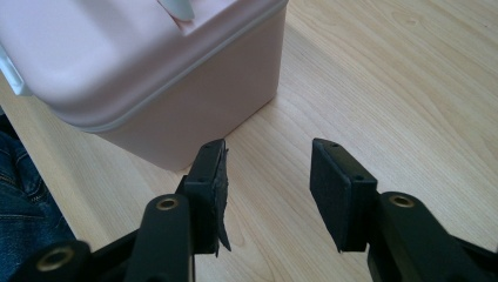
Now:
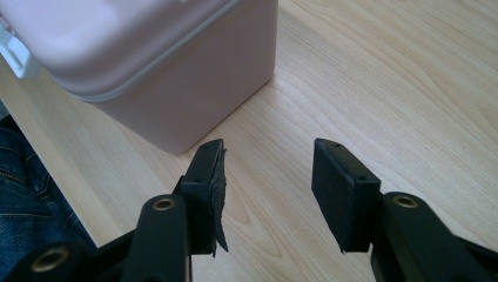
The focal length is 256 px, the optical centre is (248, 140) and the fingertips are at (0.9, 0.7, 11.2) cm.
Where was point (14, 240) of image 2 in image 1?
[5, 241]
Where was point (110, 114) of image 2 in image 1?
[111, 141]
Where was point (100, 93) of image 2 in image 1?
[101, 124]
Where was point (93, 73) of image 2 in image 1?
[92, 107]
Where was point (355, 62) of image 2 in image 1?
[359, 85]
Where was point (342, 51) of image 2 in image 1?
[347, 72]
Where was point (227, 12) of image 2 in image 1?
[231, 42]
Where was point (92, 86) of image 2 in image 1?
[92, 118]
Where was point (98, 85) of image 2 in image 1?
[98, 116]
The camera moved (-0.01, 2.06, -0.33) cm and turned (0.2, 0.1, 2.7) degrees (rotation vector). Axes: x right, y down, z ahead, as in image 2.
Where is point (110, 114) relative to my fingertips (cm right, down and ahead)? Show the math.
Match in image 1: (111, 141)
Lens distortion: small
With the camera's turn undone = (111, 141) rotated by (-0.2, -0.1, -2.7) degrees = (111, 148)
Shift in y = 148 - 114 = 34 px
Pixels from centre = 148 - 140 = 8 px
Depth = (focal length * move down - pixels from centre * move ahead) / shift = (256 * 2.06 - 8 * (-0.33)) / 34 = (527.36 - (-2.64)) / 34 = 530 / 34 = 15.6 cm
Right of the camera = (x - centre x) * depth / focal length = (110 - 248) * 15.6 / 256 = -8.4 cm
Down from the camera = (y - centre y) * depth / focal length = (114 - 140) * 15.6 / 256 = -1.6 cm
From the fingertips = (right, down, depth) - fingertips = (-8.4, -1.6, 15.6) - (0.9, 0.7, 11.2) = (-9.3, -2.3, 4.4) cm
Would closing now pinch that exact spot? no
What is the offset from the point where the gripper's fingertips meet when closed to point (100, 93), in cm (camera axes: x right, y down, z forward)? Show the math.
Match in image 1: (101, 124)
Lens distortion: small
With the camera's turn undone = (101, 124) rotated by (-0.2, -0.1, -2.7) degrees = (100, 132)
Shift in y = 132 - 93 = 39 px
Pixels from centre = 132 - 140 = -8 px
Depth = (focal length * move down - pixels from centre * move ahead) / shift = (256 * 2.06 - (-8) * (-0.33)) / 39 = (527.36 - 2.64) / 39 = 524.72 / 39 = 13.5 cm
Right of the camera = (x - centre x) * depth / focal length = (100 - 248) * 13.5 / 256 = -7.8 cm
Down from the camera = (y - centre y) * depth / focal length = (93 - 140) * 13.5 / 256 = -2.5 cm
From the fingertips = (right, down, depth) - fingertips = (-7.8, -2.5, 13.5) - (0.9, 0.7, 11.2) = (-8.7, -3.2, 2.3) cm
Would closing now pinch that exact spot? no
